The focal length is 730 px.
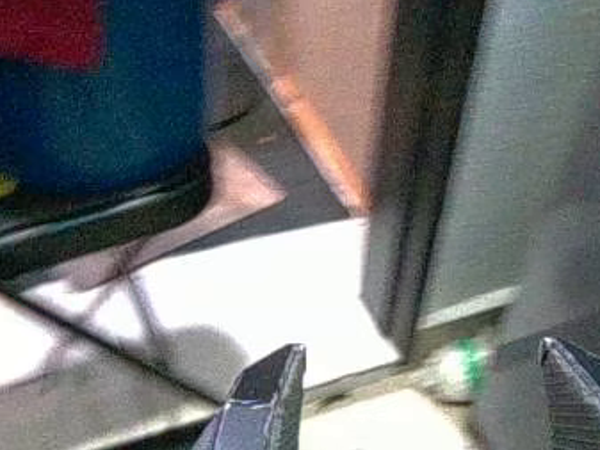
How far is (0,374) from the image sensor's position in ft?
3.047

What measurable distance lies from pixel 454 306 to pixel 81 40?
613 millimetres

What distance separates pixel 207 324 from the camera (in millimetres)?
972

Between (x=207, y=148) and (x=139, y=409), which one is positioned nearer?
(x=207, y=148)

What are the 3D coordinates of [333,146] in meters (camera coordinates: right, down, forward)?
(0.056, -0.118, 1.109)

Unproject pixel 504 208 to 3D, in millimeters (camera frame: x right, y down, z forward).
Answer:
(241, -19, 835)

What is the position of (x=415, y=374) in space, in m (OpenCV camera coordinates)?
(0.159, 0.201, 0.959)

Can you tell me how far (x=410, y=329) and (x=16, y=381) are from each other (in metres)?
0.502

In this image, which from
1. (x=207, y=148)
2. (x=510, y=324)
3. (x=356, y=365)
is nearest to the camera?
(x=207, y=148)

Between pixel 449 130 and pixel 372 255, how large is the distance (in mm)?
227

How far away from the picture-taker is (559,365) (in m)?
0.099

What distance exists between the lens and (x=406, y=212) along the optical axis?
82.8cm

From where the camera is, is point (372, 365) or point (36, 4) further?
point (372, 365)

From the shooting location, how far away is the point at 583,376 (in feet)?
0.301

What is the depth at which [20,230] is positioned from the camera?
57.2 cm

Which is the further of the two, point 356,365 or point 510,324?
point 356,365

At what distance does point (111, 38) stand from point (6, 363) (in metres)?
0.604

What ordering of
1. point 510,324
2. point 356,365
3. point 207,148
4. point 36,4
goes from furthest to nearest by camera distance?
point 356,365, point 510,324, point 207,148, point 36,4

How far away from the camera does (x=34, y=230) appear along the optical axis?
574 mm

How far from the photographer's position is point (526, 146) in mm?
787

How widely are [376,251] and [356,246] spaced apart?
189mm

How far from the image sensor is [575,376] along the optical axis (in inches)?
3.66

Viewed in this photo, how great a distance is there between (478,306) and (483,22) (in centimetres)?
39.8
